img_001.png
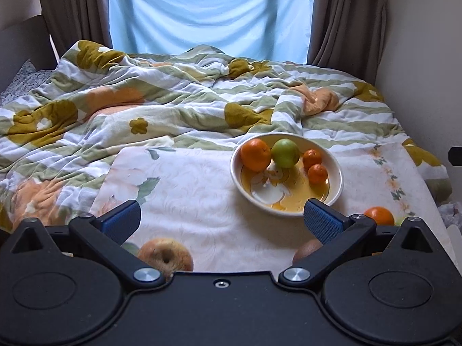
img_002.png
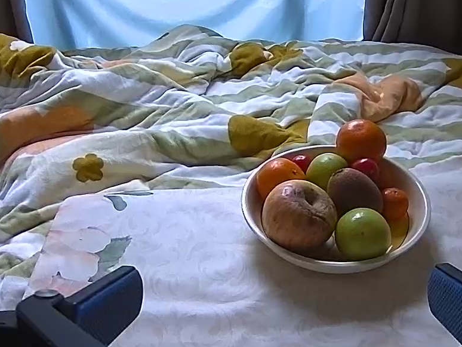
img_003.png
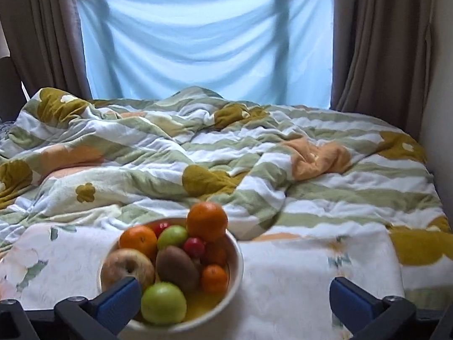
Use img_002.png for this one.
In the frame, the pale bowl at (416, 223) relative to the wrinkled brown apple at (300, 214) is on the right.
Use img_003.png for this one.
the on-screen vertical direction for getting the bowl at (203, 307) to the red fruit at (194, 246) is up
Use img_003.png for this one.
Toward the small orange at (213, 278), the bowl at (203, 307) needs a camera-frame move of 1.2cm right, 3.6cm up and 0.8cm forward.
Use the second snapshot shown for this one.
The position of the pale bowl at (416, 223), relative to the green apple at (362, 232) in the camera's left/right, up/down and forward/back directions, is 6.6cm right, 0.0cm up and 5.2cm forward.
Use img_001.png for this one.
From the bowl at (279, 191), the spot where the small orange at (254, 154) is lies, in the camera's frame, 4.1cm left, 6.2cm up and 1.1cm forward.
